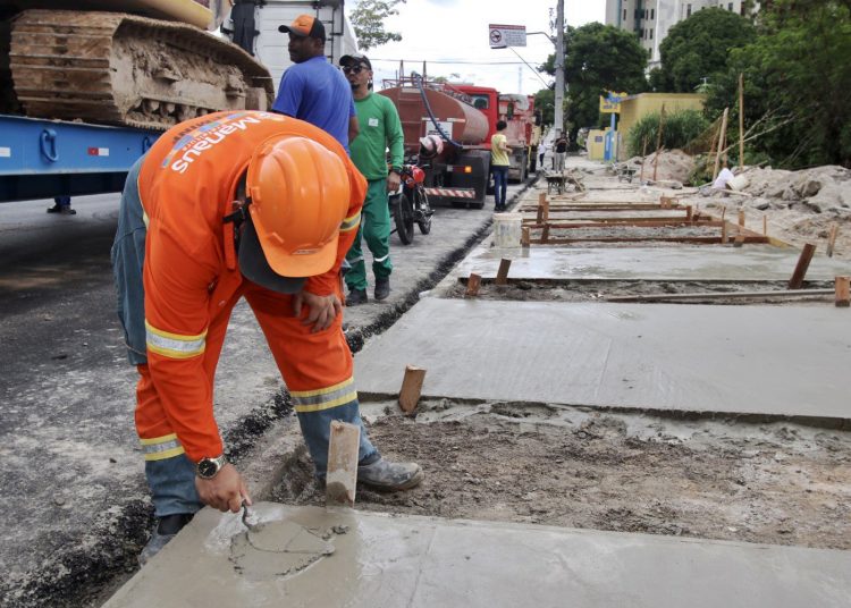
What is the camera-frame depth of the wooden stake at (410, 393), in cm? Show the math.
Edge pixels: (416, 366), (405, 414)
True size parallel to the image plane: about 23.7 cm
Size in the image = sqrt((416 - 405)^2 + (414 - 366)^2) = 49 px
Focal length: about 840 px
Distance = focal length * true size / size in the image = 840 * 23.7 / 49 = 406.3 cm
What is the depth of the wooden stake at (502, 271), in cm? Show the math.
Edge pixels: (506, 258), (500, 285)
True size parallel to the image plane: about 23.2 cm
Size in the image = sqrt((506 - 500)^2 + (285 - 258)^2) = 28 px
Distance = focal length * true size / size in the image = 840 * 23.2 / 28 = 696.0 cm
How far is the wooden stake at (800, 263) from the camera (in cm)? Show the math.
Edge pixels: (811, 243), (793, 289)
True size parallel to the image plane: about 39.0 cm
Size in the image = sqrt((811 - 793)^2 + (289 - 243)^2) = 49 px
Distance = focal length * true size / size in the image = 840 * 39.0 / 49 = 668.6 cm
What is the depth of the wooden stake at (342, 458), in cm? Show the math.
Edge pixels: (344, 422), (337, 505)
True size parallel to the image plane: about 28.6 cm
Size in the image = sqrt((344 - 337)^2 + (505 - 422)^2) = 83 px
Distance = focal length * true size / size in the image = 840 * 28.6 / 83 = 289.4 cm
